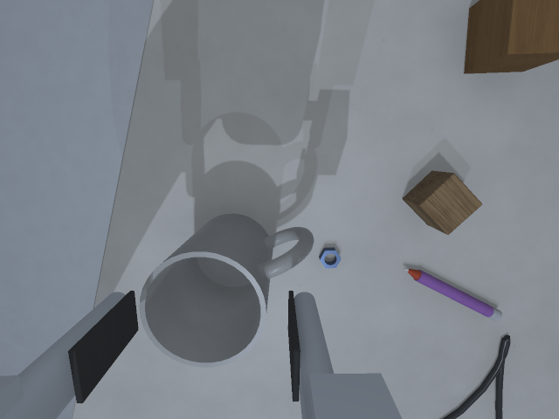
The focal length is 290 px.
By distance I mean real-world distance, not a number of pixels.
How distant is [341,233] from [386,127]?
0.10 metres

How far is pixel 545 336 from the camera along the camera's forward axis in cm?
26.7

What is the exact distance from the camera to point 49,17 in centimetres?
93.4

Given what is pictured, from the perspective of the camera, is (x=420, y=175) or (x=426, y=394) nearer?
(x=420, y=175)

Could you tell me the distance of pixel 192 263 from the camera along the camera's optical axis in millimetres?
239

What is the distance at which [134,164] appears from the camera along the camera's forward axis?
240mm

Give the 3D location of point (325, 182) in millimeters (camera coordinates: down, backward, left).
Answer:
(-24, -241, -39)

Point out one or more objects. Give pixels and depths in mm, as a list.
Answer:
- cube (442, 201): 210 mm
- pen (455, 294): 248 mm
- mug (216, 294): 238 mm
- nut (332, 263): 250 mm

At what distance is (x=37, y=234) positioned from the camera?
1.07 m

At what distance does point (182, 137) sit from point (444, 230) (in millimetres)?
219

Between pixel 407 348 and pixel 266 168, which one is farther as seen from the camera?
pixel 407 348

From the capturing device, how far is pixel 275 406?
0.933ft

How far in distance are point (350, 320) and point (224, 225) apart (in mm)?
153

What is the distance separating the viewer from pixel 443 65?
223mm

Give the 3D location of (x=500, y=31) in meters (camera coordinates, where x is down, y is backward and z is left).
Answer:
(-0.116, -0.185, -0.144)

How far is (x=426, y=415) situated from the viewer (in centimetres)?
28.5

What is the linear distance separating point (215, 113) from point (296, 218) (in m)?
0.11
